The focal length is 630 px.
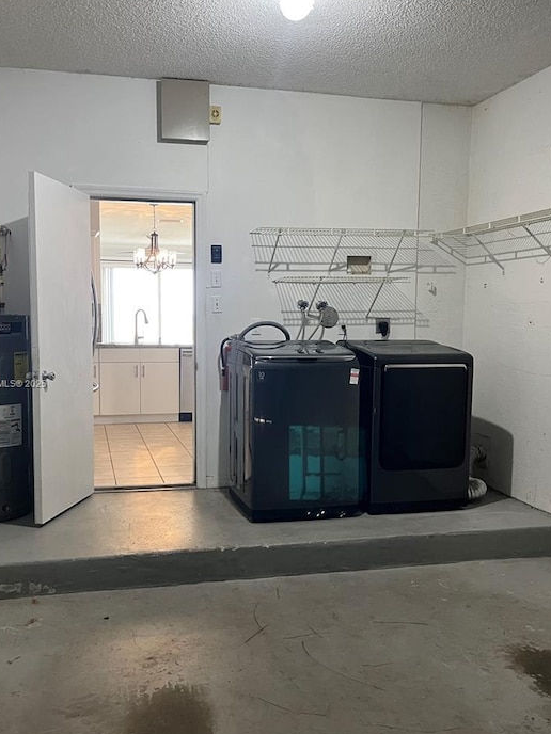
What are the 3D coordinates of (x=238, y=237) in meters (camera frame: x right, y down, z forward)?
(-0.25, -0.87, 4.25)

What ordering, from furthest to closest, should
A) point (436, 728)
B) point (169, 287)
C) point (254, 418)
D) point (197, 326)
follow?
point (169, 287) > point (197, 326) > point (254, 418) > point (436, 728)

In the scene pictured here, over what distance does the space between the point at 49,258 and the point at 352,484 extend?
214 centimetres

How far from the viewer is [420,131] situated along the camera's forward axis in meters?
4.52

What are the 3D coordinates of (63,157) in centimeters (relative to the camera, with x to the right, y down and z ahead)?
(-132, -131, 392)

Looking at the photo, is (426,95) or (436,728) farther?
(426,95)

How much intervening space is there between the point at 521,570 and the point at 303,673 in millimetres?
1607

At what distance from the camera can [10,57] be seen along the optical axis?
11.9 feet

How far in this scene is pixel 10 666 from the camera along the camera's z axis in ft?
7.66

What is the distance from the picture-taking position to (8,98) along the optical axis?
12.5ft

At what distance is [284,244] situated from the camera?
434 centimetres

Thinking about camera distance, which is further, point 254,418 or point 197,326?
point 197,326

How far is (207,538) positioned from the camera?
328cm

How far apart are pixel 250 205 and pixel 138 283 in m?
4.91

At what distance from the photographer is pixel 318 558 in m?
3.29

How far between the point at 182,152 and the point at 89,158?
59 cm

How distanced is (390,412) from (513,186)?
1723 millimetres

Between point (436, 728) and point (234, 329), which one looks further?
point (234, 329)

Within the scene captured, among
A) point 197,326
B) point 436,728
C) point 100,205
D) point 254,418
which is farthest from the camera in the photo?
point 100,205

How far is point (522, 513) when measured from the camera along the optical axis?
3.81 meters

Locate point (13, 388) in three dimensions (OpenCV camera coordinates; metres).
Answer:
(-1.50, 0.13, 3.54)

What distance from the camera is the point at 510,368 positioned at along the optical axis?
13.6 feet

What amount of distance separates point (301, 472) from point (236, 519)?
0.47 metres
